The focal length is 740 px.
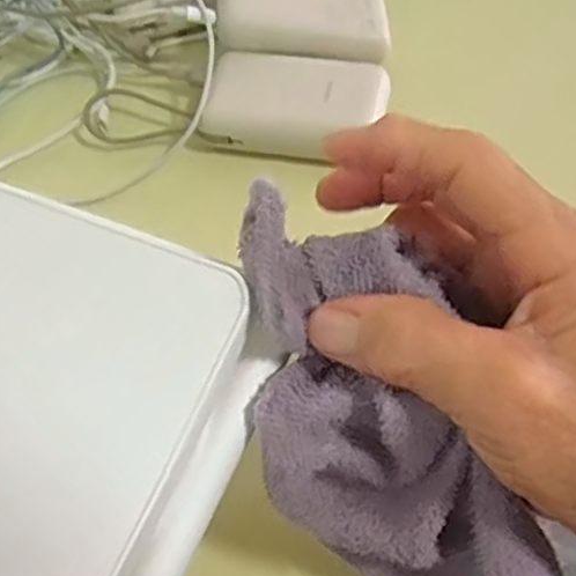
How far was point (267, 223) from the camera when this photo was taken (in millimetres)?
227

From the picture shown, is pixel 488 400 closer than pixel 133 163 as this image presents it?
Yes

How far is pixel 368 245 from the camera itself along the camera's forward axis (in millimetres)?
222

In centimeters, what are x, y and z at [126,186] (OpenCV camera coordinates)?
(-9.4, -5.9, 43.6)

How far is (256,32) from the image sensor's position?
0.440 m

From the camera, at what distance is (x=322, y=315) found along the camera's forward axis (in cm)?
21.4

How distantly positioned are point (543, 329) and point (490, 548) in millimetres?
77

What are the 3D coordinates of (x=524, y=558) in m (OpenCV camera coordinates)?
(0.074, 0.085, 0.228)

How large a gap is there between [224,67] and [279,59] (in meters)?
0.032

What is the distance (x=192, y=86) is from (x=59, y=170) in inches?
3.70

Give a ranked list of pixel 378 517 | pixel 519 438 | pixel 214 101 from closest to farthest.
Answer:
pixel 519 438, pixel 378 517, pixel 214 101

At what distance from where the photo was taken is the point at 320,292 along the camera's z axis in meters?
0.225

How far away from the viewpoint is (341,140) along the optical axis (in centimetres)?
21.7

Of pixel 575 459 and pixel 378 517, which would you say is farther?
pixel 378 517

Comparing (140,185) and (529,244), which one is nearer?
(529,244)

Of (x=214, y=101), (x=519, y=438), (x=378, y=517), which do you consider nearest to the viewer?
(x=519, y=438)

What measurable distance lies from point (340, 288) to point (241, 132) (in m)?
0.216

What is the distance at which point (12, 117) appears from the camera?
1.520 feet

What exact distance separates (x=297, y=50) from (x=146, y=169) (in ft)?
0.369

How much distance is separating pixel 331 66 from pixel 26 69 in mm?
202

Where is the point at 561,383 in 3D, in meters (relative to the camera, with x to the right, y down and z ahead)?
(0.071, 0.025, 0.190)

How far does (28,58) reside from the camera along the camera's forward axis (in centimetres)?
49.0

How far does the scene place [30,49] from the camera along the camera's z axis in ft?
1.634
